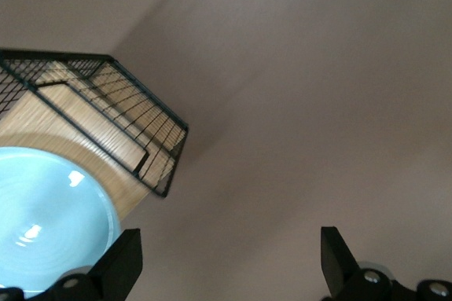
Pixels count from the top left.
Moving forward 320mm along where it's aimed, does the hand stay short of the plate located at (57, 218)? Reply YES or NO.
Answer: NO
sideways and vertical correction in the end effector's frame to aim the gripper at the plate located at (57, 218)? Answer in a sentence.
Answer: You'd move 189mm left and 59mm down.
